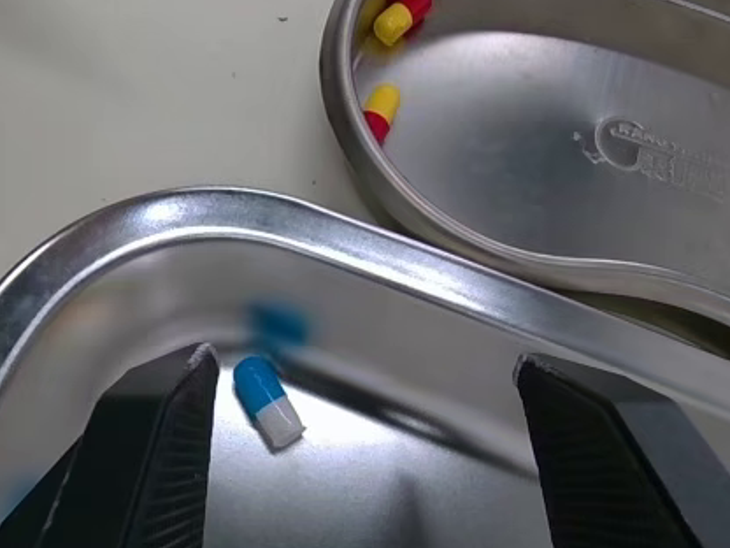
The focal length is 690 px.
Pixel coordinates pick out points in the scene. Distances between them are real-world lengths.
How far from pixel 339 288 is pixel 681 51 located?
0.437ft

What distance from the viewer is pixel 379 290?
12.6 cm

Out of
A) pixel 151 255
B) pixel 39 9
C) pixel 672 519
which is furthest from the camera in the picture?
pixel 39 9

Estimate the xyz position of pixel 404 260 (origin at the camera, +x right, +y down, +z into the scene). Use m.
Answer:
(0.007, -0.002, 0.127)

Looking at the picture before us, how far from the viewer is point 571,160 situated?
0.18m

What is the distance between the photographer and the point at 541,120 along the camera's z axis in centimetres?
18.8

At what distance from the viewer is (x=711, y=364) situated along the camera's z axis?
0.432 feet

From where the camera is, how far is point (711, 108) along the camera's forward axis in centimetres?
19.9

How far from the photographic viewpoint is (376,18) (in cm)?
17.6

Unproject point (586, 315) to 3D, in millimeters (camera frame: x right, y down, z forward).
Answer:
(41, 8, 129)

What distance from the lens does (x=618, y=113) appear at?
19.5cm

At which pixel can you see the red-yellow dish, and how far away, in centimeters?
(544, 72), 19.4 centimeters

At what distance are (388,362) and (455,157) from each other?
6.6cm

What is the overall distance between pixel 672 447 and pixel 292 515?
79mm

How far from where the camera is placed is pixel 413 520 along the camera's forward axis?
13.2cm

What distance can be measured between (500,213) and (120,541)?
0.437 feet

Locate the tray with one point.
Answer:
(167, 216)

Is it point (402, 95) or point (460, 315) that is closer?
point (460, 315)

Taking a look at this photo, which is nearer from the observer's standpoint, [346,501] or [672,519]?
[672,519]
